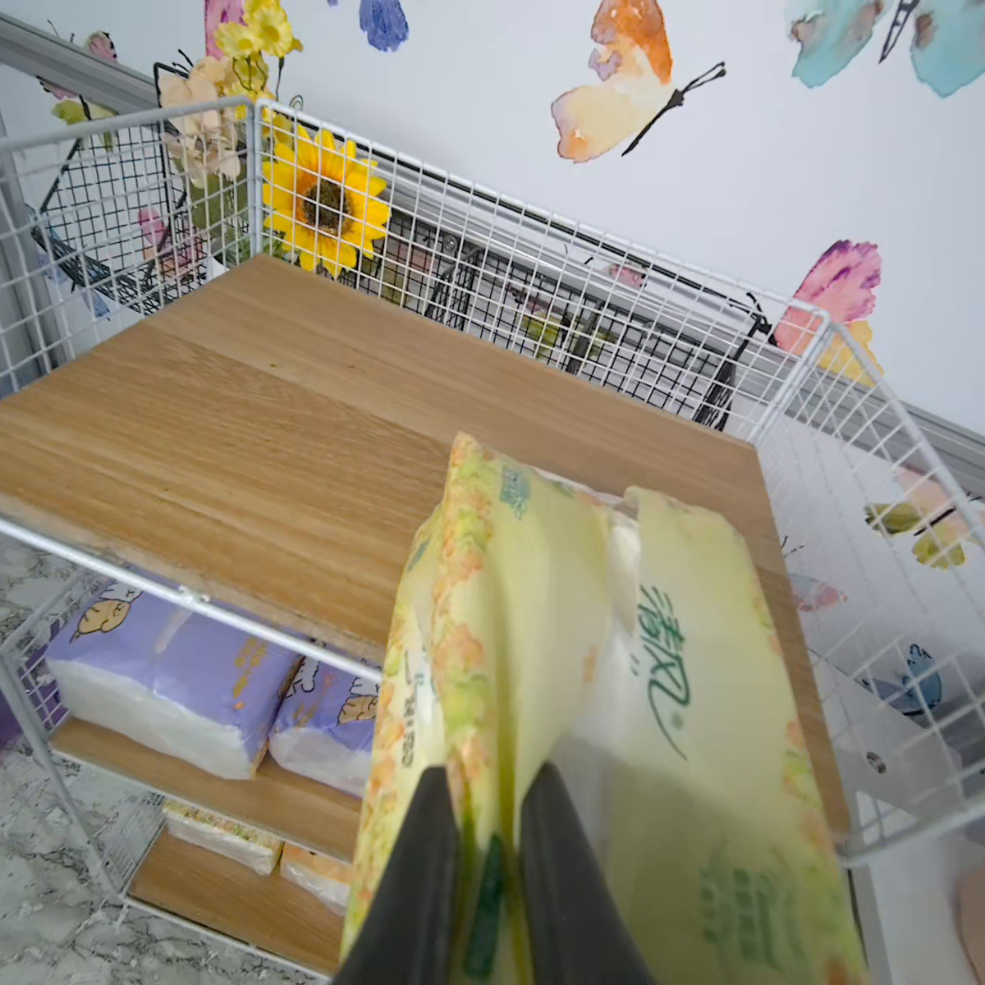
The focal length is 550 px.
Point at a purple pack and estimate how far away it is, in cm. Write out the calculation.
Location: (161, 675)
Edge pixels: (59, 635), (272, 720)
Size in the image = √((272 - 59)² + (720 - 635)²) = 229 px
Actual size ≈ 10.0 cm
Depth = focal length × actual size / size in the image = 550 × 10.0 / 229 = 24.0 cm
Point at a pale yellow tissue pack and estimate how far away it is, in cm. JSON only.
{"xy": [577, 603], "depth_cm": 11.1}
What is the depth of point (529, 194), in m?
0.458
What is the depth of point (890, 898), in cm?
32.9
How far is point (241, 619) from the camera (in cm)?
16.0
